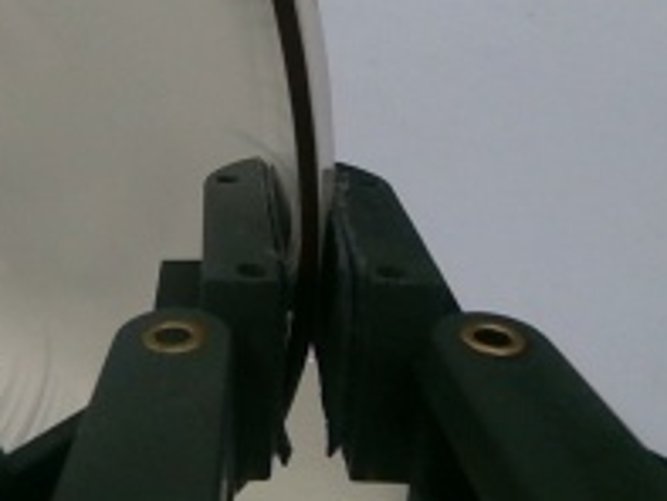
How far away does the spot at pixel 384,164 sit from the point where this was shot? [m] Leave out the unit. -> 0.331
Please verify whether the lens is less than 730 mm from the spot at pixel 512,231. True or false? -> True.
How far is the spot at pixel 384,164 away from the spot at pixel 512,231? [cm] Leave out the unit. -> 6.7
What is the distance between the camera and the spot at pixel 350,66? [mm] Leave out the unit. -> 392
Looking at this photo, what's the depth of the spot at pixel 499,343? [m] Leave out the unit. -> 0.073
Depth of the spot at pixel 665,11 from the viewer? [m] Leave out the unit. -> 0.388
